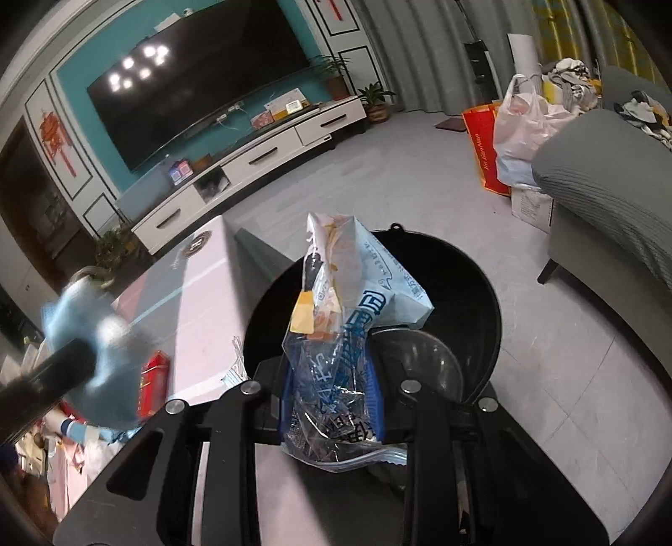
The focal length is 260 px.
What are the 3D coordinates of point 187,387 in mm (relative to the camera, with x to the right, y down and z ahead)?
(-158, 125, 229)

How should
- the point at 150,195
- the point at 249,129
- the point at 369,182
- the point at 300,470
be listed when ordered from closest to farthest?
the point at 300,470 < the point at 369,182 < the point at 150,195 < the point at 249,129

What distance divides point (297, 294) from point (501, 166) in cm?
80.6

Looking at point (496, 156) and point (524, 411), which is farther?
point (496, 156)

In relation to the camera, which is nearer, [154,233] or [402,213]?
[402,213]

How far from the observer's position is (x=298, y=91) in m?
1.747

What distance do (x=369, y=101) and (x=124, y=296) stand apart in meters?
2.337

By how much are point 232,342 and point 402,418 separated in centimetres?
22.6

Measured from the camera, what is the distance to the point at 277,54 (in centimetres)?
147.5

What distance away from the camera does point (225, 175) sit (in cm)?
169.3

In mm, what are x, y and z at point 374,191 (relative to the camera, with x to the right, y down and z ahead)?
(200, -398, 1214)

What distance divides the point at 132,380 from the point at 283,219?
1181mm

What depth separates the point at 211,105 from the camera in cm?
151.2

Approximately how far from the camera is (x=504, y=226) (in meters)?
0.754

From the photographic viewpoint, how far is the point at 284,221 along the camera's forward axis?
133.5cm

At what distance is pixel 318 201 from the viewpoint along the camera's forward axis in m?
1.345

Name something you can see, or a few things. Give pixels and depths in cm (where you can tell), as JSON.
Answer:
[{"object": "grey sofa", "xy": [609, 177]}, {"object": "white plastic bag", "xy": [525, 122], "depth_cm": 46.6}, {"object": "bin", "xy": [475, 294], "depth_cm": 20.0}]

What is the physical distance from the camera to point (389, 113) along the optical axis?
83.15 inches
